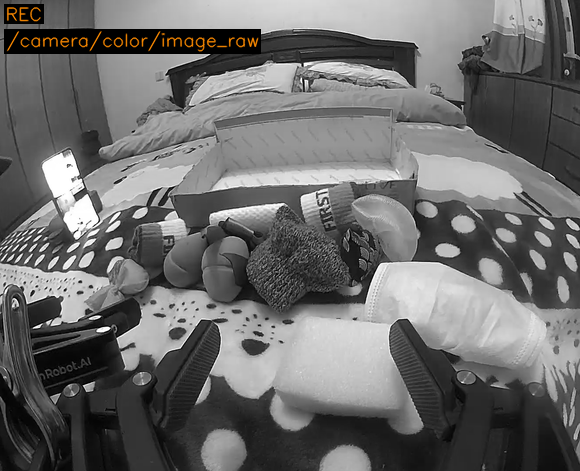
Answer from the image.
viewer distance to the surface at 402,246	193 mm.
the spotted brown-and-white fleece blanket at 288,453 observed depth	107 mm.
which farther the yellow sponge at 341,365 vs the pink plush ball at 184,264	The pink plush ball.
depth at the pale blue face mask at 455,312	136 mm.
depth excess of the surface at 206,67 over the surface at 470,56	494 mm.
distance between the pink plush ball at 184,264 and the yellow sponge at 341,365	157 mm.
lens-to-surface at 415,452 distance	94 mm.
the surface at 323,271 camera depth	184 mm.
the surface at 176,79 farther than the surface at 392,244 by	1815 mm.
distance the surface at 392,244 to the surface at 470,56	2351 mm.
